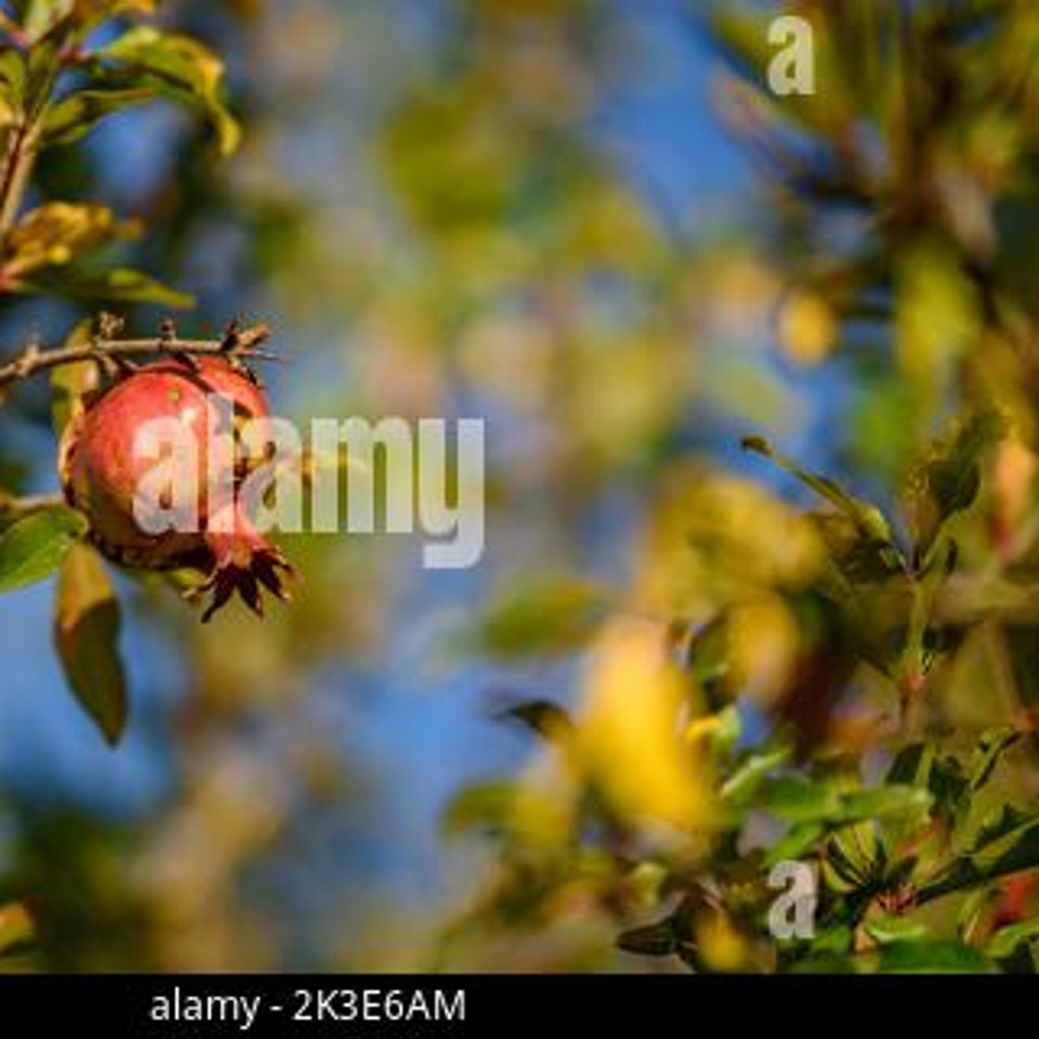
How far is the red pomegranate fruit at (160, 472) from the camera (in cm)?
156.2
